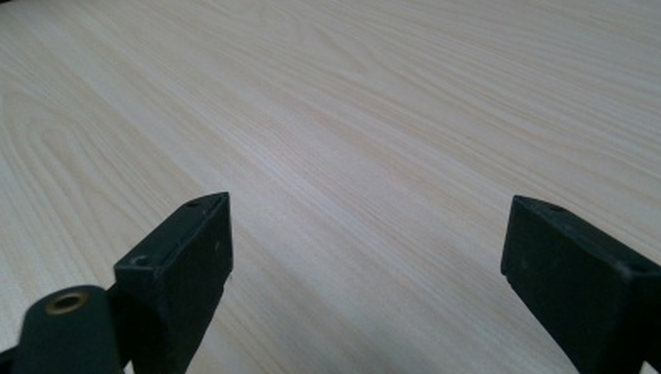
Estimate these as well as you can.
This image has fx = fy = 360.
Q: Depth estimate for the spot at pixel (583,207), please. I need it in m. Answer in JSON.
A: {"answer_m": 0.170}
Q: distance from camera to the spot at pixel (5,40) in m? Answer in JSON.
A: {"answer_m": 0.260}
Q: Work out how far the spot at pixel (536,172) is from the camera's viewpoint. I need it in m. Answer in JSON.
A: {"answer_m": 0.184}
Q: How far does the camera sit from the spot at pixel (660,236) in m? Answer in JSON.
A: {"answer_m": 0.160}
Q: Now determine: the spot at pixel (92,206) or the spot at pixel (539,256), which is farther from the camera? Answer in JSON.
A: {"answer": "spot at pixel (92,206)"}
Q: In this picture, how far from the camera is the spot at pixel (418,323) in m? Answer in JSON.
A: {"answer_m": 0.136}
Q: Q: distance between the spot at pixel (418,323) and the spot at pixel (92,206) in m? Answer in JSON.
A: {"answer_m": 0.154}
